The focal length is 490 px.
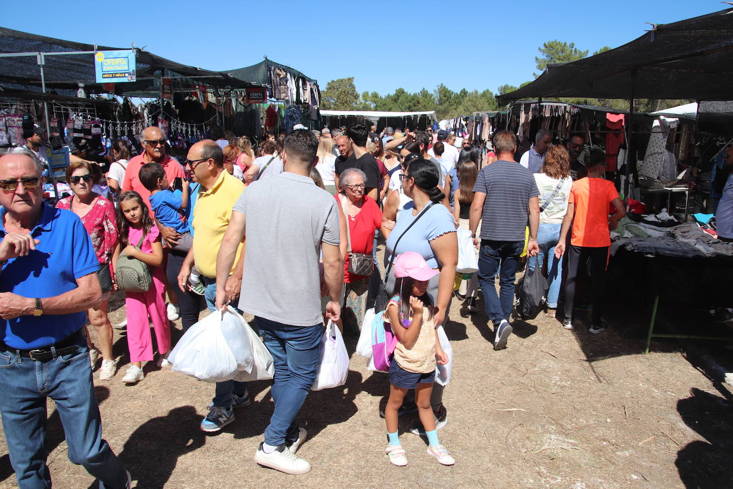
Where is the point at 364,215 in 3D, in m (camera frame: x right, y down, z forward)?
(-0.02, -0.25, 4.26)

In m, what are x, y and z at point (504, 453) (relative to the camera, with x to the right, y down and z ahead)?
(0.91, 1.37, 3.21)

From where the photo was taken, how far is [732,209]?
441 centimetres

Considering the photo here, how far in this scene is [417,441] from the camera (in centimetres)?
334

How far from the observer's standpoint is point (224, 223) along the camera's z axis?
3.34 m

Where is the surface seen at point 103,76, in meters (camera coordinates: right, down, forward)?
(-3.83, -2.46, 7.12)

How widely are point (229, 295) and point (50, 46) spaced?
7333 mm

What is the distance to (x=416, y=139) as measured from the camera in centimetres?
935

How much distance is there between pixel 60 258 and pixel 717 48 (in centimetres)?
567

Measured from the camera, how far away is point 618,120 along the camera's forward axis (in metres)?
10.5

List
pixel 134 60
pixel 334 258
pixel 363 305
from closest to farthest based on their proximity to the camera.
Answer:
pixel 334 258 → pixel 363 305 → pixel 134 60

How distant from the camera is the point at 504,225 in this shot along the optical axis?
4.57 m

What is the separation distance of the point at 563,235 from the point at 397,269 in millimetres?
2968

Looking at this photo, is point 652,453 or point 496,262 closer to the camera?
point 652,453

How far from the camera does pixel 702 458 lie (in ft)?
10.4

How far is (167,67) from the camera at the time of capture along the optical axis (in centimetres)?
868

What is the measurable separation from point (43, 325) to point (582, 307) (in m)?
5.32

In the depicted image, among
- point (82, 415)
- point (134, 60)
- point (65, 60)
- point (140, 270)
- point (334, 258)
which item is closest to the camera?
point (82, 415)

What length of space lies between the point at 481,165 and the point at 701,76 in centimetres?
624

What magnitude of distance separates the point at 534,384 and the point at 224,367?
8.72ft

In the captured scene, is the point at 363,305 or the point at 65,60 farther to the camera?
the point at 65,60

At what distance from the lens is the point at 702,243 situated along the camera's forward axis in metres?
4.88
